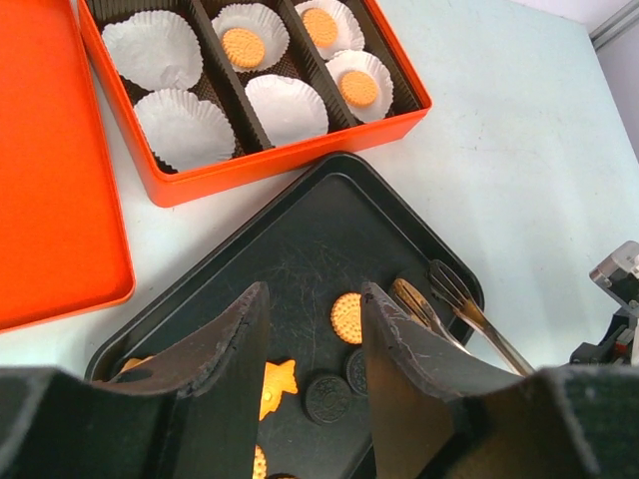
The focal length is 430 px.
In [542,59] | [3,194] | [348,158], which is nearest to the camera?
[3,194]

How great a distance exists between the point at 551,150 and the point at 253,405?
671 mm

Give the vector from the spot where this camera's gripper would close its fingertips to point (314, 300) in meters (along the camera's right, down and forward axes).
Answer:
(-0.004, 0.041, 0.265)

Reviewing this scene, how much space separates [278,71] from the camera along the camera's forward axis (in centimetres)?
47.7

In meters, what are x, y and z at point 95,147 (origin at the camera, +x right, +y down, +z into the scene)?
(-0.200, -0.082, 0.380)

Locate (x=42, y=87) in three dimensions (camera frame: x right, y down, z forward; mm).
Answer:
(-247, -136, 379)

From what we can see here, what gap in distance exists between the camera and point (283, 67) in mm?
480

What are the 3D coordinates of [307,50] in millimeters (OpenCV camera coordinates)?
(-14, -205, 463)

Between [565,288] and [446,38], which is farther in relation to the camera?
[446,38]

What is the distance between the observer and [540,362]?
1.639ft

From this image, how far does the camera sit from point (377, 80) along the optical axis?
0.523 metres

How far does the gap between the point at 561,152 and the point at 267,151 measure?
0.497 m

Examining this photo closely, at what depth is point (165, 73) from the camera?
0.417 meters

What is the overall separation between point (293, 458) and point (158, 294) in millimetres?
179

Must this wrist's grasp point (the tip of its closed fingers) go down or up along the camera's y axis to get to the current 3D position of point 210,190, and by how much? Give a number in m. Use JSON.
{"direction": "up", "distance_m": 0.064}

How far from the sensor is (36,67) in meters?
0.383

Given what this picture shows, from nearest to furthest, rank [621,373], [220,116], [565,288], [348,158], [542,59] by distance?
[621,373] < [220,116] < [348,158] < [565,288] < [542,59]

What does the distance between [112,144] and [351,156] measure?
23.5 cm

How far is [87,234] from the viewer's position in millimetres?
354

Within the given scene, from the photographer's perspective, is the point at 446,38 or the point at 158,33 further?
the point at 446,38

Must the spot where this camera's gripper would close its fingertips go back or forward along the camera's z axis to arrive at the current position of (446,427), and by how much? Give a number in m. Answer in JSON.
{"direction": "back", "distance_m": 0.098}

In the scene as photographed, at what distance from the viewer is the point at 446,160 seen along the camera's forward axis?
1.798 feet

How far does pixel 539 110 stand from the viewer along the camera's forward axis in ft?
2.179

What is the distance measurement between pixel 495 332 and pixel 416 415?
42.2 cm

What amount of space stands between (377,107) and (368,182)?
107 millimetres

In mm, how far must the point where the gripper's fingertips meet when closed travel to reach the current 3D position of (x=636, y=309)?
263

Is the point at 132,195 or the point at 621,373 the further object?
the point at 132,195
